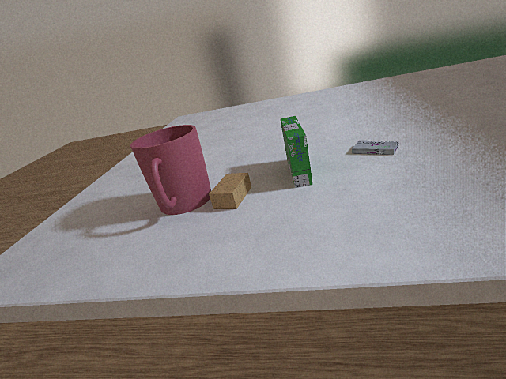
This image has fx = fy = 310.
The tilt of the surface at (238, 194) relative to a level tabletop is 90°.
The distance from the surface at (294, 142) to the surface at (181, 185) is 17.1 cm.
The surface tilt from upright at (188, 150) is 2°.
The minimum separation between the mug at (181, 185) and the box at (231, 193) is 1.9 cm.
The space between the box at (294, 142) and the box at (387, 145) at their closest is 8.2 cm.
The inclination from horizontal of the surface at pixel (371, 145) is 2°.
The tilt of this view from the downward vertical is 64°.
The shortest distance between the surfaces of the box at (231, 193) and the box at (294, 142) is 6.6 cm.
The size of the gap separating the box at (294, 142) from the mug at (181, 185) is 12.7 cm.
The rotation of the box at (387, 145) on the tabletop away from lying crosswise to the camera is 33°.
